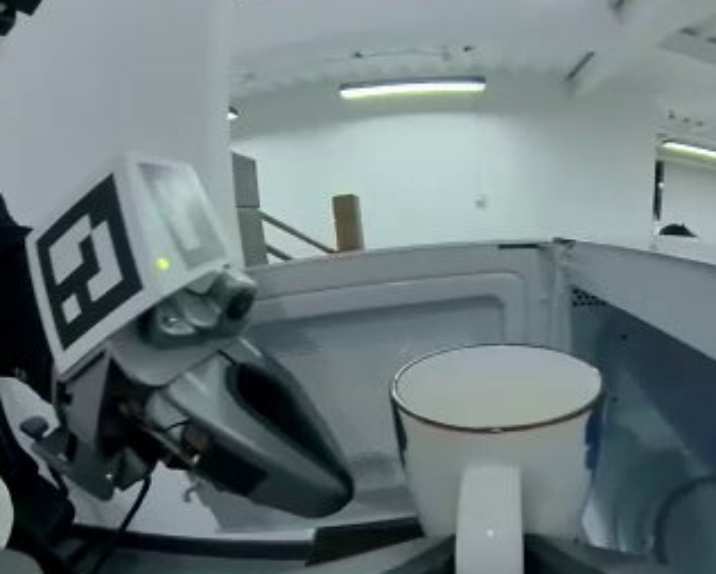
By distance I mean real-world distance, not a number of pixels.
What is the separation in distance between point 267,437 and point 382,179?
11.368ft

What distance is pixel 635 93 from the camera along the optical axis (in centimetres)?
265.8

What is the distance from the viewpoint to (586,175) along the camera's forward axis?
9.509ft

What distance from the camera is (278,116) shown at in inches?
143.48

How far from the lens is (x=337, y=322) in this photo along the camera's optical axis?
24.6cm

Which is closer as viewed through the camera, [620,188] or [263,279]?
[263,279]

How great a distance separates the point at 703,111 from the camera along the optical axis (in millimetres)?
2485

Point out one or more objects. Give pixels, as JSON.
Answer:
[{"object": "cup", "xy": [498, 428]}]

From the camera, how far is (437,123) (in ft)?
10.69

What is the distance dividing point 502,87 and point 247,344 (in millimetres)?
3689

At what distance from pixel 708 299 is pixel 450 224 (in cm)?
339.9

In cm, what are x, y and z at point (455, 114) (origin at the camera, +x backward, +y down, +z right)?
(-320.3, -168.5, 80.1)

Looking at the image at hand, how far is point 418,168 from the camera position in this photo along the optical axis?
334.8 cm

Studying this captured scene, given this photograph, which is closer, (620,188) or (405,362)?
(405,362)

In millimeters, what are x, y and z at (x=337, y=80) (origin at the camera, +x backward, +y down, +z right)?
(-3424, -1999, -311)

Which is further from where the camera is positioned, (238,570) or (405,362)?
(238,570)

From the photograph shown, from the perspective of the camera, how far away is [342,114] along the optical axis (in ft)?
11.45

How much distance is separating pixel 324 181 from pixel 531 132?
80.16 inches
